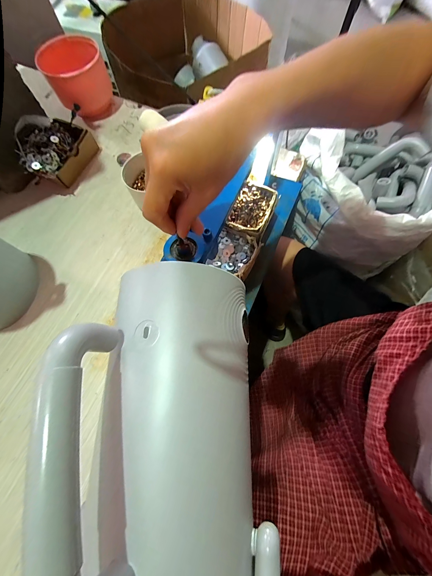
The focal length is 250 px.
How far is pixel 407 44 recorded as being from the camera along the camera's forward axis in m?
0.217

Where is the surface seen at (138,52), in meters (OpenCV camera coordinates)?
(-0.376, -1.146, 1.202)

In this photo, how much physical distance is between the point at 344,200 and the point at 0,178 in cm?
76.7

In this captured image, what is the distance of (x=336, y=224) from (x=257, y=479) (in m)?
0.536

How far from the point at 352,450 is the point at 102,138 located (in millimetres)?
866

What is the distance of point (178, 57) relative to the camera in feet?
4.106

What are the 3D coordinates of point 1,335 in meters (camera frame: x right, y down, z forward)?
(-0.406, 0.091, 0.467)

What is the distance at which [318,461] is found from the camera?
15.83 inches

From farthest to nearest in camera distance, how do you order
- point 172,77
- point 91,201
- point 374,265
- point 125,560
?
1. point 172,77
2. point 374,265
3. point 91,201
4. point 125,560

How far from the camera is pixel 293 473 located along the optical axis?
0.382m

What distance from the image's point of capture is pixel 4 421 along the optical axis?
420mm

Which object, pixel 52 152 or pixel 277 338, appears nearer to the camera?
pixel 52 152

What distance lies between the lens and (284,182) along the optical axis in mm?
560

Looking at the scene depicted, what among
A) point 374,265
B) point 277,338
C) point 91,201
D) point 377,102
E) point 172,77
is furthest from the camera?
point 172,77

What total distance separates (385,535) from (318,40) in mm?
2593

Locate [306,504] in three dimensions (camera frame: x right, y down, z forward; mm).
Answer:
(129, 309, 351)

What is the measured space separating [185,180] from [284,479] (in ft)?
1.415

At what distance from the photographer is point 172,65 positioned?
1.267 metres

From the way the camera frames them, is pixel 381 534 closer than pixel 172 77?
Yes

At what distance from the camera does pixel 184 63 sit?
1.283 meters

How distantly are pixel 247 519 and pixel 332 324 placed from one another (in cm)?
41.3

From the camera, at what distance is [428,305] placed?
261 mm

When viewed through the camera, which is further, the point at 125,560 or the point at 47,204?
the point at 47,204
